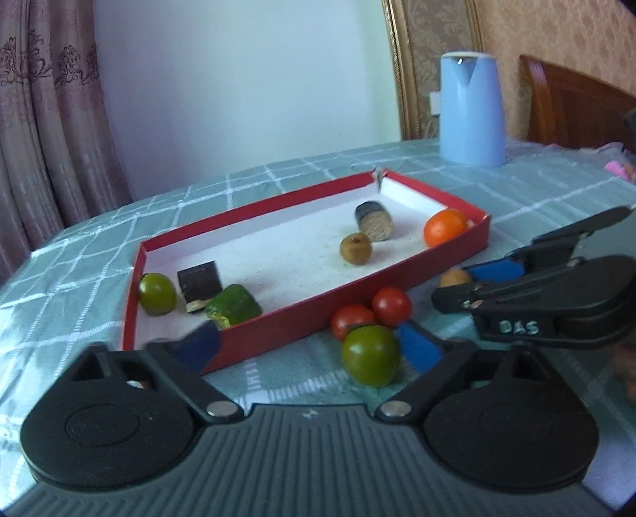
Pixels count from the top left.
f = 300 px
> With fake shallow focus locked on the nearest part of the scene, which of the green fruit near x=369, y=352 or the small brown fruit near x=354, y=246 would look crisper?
the green fruit
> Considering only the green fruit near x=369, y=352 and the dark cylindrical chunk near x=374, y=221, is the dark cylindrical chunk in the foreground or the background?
the background
